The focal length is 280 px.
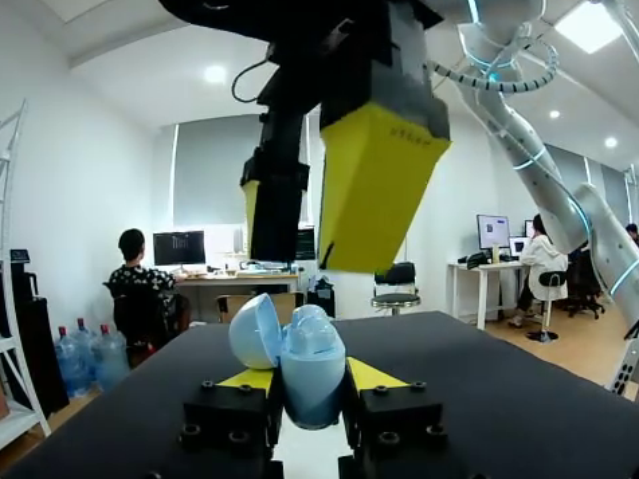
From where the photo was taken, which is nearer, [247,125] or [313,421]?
[313,421]

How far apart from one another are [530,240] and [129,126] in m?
4.073

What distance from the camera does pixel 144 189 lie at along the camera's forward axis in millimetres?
2649

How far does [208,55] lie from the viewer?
1.735 meters

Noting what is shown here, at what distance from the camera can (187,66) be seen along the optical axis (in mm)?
1810

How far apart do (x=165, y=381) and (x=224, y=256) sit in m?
2.523

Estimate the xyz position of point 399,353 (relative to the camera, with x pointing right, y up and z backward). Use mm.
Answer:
(143, -201, -459)

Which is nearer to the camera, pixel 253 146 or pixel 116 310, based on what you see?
pixel 116 310

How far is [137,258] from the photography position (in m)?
1.703

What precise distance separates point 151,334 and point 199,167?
6.113ft

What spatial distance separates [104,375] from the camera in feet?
4.277

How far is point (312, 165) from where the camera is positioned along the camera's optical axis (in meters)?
2.967

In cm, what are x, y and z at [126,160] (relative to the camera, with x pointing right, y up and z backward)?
(-193.1, 82.9, -229.7)

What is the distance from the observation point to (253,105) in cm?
272.1

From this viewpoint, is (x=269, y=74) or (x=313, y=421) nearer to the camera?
(x=313, y=421)

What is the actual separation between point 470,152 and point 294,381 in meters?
3.520

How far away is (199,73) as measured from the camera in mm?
1954

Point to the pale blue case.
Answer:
[301,352]
